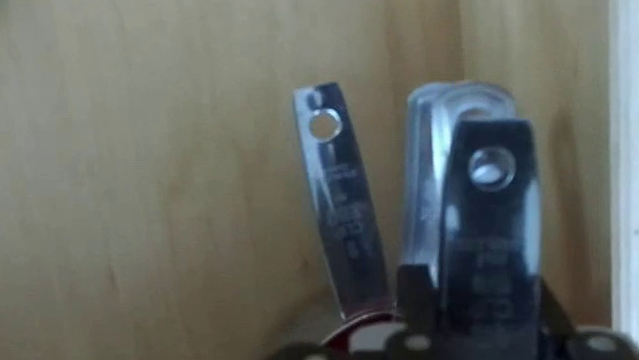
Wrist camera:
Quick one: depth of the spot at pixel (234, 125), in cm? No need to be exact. 23
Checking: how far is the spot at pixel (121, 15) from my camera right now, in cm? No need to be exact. 22
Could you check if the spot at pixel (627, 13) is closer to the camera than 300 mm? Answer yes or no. Yes
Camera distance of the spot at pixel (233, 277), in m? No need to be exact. 0.24
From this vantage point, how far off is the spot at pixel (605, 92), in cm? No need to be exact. 17
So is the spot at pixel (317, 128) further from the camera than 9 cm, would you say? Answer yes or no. Yes
